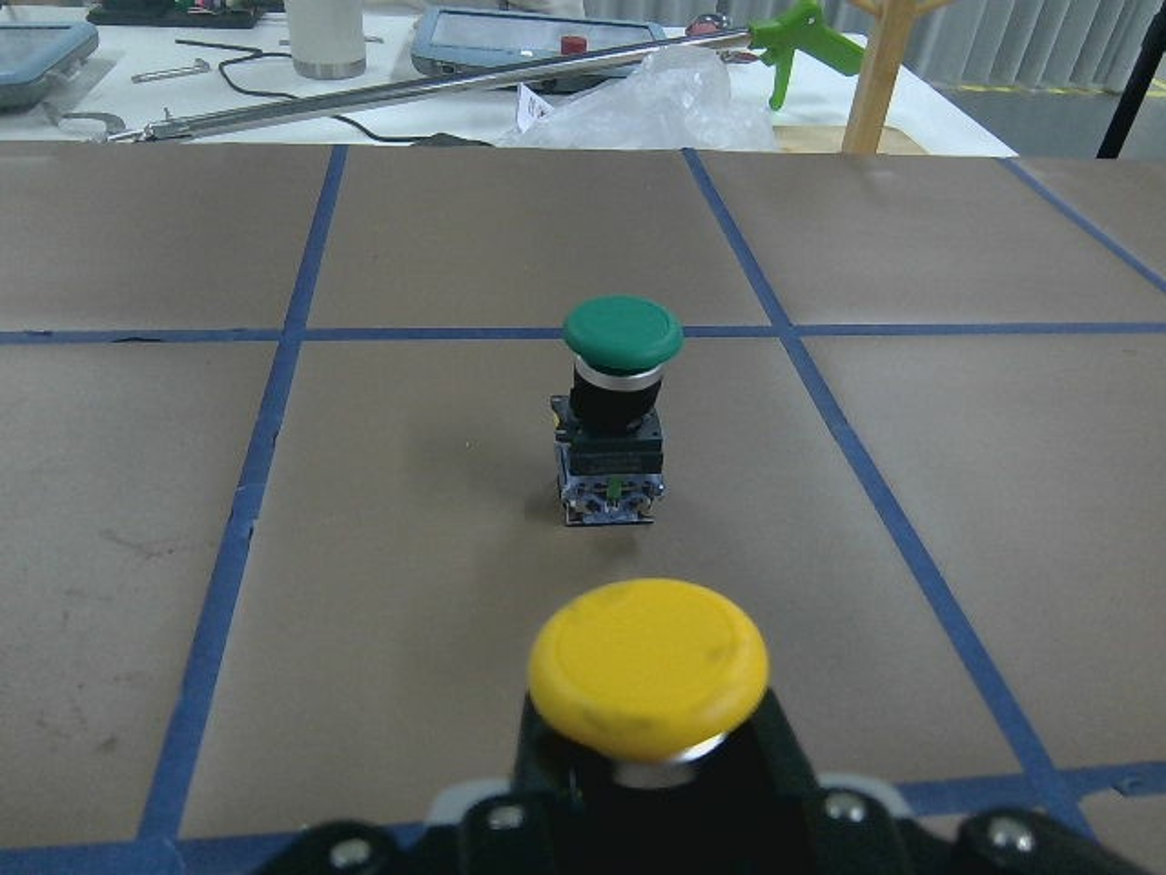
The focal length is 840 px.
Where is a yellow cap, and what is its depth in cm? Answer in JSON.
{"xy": [649, 666], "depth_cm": 13.8}
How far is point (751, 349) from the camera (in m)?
0.40
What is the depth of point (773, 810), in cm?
11.4
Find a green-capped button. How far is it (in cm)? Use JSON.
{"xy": [622, 332], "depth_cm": 26.6}
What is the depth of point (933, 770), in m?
0.24
